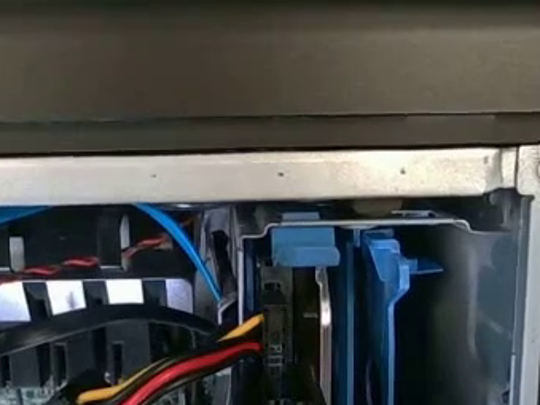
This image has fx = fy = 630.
Question: I'd like to know which is nearer the camera: the point at (x=203, y=308) or the disk at (x=303, y=314).
Answer: Closer: the disk at (x=303, y=314)

Question: Does the point at (x=516, y=34) sit beyond the 6.3 centimetres mark from the camera?
Answer: yes

Question: Please report the distance between the lens and the point at (x=145, y=26).
Answer: Its depth is about 13.6 centimetres.

Question: Depth to the point at (x=411, y=62), please.
Answer: Somewhere near 14.1 centimetres.

Question: how far is the point at (x=516, y=34) from the point at (x=411, y=62) in real life
Answer: Somewhere around 2.5 centimetres.

Question: How far away does the point at (x=462, y=136) sit from the point where this was shot?
Answer: Roughly 14.5 centimetres.

